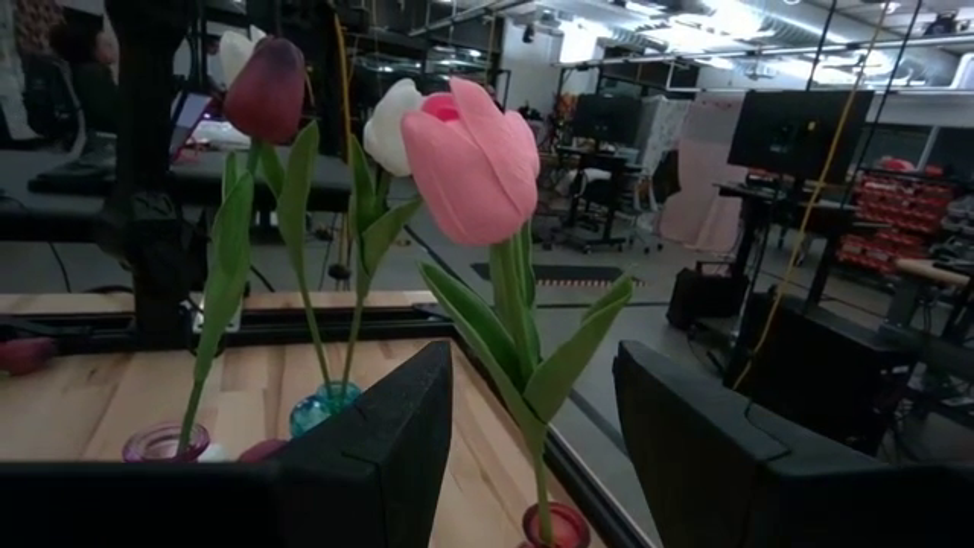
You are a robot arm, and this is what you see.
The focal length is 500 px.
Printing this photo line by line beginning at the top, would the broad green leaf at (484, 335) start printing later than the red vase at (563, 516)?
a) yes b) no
b
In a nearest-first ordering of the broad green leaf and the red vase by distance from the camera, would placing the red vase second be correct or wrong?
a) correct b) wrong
a
